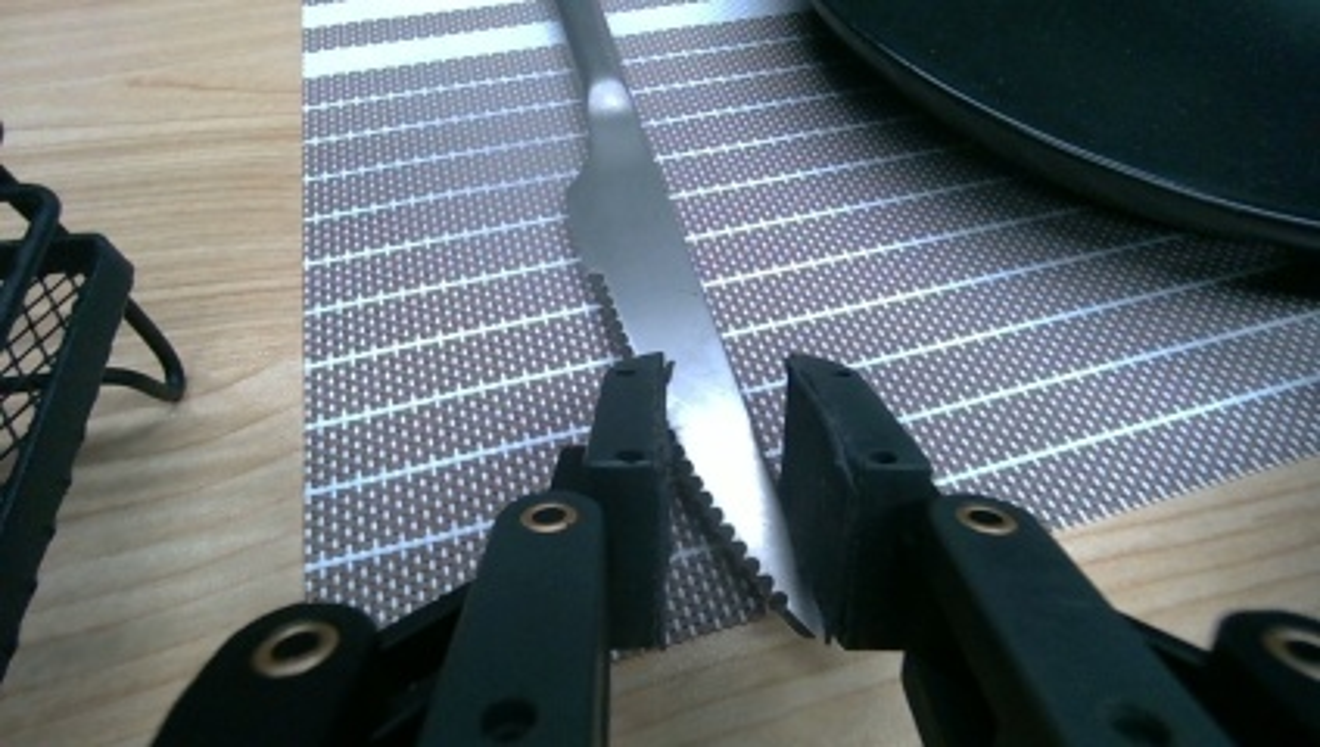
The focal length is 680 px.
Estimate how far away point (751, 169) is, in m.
0.153
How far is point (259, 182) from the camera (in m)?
0.146
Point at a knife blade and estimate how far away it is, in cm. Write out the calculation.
Pixel: (624, 231)
Endpoints: (628, 339), (707, 311)
Size in the image = √((707 − 628)² + (339 − 311)²) = 84 px
Real size ≈ 1.4 cm
Distance = focal length × real size / size in the image = 680 × 1.4 / 84 = 11.3 cm
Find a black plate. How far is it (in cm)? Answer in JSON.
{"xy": [1144, 98], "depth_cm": 15.7}
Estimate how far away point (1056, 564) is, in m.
0.061
